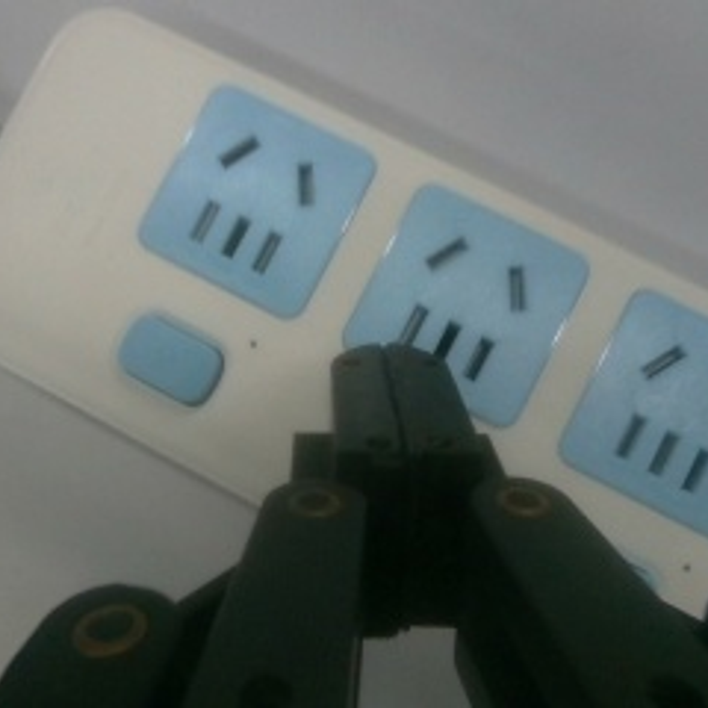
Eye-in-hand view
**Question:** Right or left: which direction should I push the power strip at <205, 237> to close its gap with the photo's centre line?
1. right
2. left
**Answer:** 1

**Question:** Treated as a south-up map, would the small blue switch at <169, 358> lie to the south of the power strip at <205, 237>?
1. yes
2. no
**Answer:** 2

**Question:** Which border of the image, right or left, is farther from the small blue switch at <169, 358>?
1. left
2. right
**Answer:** 2

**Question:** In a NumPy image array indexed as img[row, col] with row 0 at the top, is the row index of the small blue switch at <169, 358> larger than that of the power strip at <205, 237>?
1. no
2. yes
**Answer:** 2

